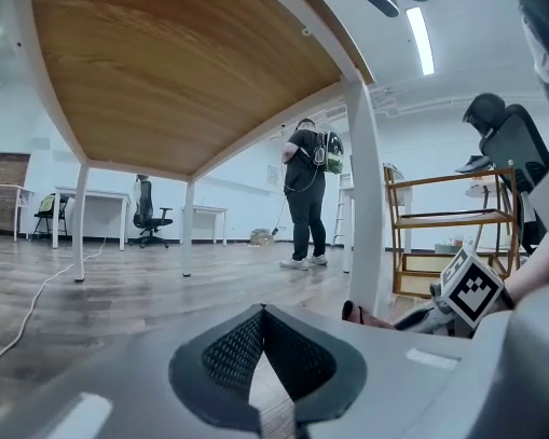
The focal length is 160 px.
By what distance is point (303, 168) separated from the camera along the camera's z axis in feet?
5.00

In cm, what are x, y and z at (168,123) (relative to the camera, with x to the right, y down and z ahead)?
(-38.4, -36.2, 48.6)

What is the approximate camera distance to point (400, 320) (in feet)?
0.73

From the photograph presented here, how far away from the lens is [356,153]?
29.5cm

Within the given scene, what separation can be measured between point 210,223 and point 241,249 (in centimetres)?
114.6

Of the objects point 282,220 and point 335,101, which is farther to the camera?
point 282,220

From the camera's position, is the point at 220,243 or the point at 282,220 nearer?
the point at 220,243

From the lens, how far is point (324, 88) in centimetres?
36.4

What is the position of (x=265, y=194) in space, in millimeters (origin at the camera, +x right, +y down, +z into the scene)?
(-234, -686, 4447)

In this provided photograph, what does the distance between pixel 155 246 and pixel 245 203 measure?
2.28 meters

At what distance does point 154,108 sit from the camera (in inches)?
15.56

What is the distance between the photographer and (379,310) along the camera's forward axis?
2.139 feet

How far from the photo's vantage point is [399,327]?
213mm

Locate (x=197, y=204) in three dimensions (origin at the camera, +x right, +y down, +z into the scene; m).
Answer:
(-1.564, -0.321, 3.124)

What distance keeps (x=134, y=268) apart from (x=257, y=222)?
3.32 metres

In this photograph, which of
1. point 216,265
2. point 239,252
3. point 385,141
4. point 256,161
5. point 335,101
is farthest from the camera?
point 256,161

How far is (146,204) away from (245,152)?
104.74 inches

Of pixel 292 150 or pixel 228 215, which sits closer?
pixel 292 150

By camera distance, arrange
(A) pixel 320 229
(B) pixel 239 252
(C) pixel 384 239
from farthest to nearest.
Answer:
(B) pixel 239 252, (A) pixel 320 229, (C) pixel 384 239

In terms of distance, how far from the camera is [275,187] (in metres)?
4.66

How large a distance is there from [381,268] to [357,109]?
0.32m

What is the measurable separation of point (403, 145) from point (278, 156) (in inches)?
127.25

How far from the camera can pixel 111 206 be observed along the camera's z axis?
199.0cm
